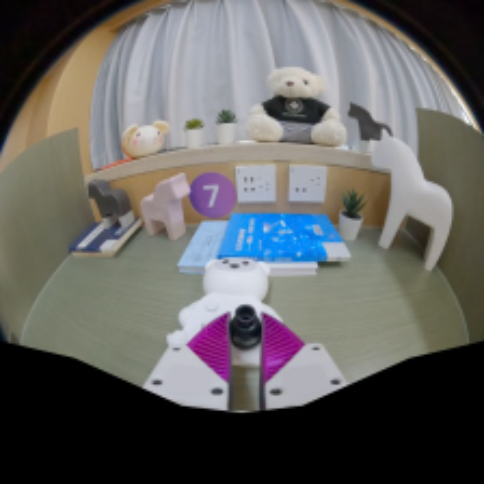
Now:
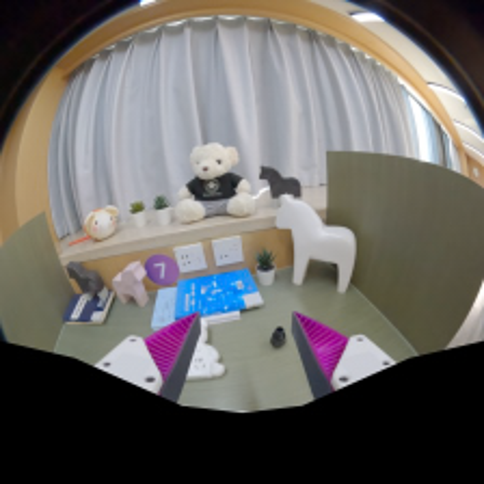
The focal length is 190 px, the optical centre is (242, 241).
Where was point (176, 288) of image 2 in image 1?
[227, 222]
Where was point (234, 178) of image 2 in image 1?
[321, 105]
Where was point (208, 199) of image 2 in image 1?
[288, 120]
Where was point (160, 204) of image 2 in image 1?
[226, 118]
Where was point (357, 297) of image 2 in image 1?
[441, 280]
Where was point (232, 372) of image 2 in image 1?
hidden
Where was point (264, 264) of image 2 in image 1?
[351, 210]
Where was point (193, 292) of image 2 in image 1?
[251, 229]
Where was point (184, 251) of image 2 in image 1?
[250, 172]
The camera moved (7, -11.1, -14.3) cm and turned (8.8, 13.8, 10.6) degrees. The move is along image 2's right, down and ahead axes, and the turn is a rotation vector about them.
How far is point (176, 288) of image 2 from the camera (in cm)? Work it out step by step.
In image 1: (227, 222)
Lens distortion: too large to triangulate
Estimated depth ≈ 57.1 cm
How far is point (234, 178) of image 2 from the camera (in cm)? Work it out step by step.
In image 1: (321, 105)
Lens distortion: too large to triangulate
Estimated depth ≈ 58.1 cm
